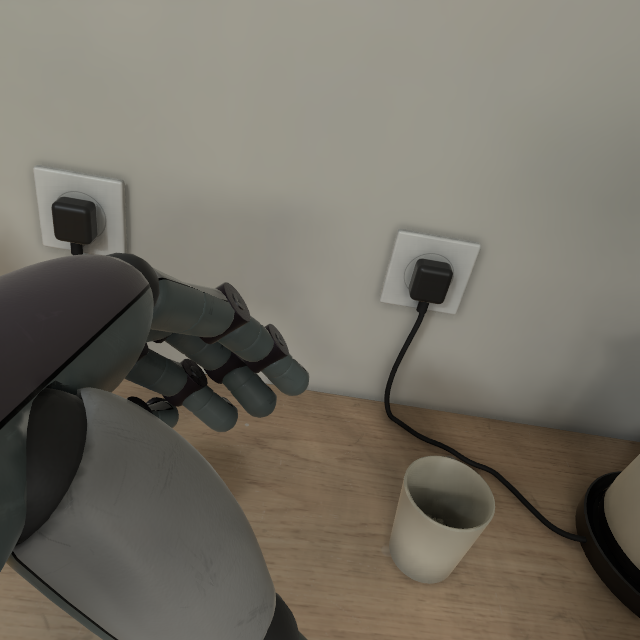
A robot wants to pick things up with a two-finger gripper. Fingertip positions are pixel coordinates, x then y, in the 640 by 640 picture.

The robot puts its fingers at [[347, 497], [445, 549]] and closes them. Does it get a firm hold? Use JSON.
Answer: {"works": false, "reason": "finger_hits_object"}

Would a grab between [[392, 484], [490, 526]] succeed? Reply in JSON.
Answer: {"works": true}

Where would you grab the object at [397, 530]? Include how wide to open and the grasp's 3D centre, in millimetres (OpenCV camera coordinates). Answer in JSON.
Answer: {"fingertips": [[391, 487], [489, 541]], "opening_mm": 90, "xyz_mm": [101, 165, 462]}

